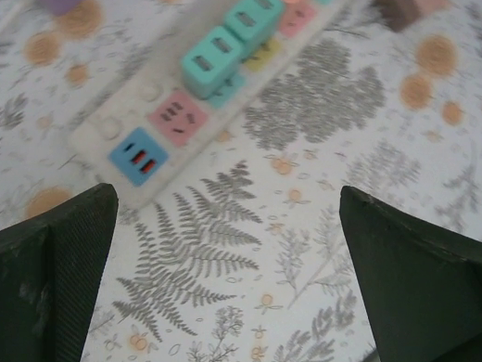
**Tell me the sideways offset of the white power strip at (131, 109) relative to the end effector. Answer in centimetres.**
7 cm to the left

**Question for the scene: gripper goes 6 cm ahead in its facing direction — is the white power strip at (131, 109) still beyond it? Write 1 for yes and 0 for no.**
1

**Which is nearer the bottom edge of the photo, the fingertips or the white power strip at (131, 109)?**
the fingertips

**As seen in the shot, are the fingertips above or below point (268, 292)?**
above

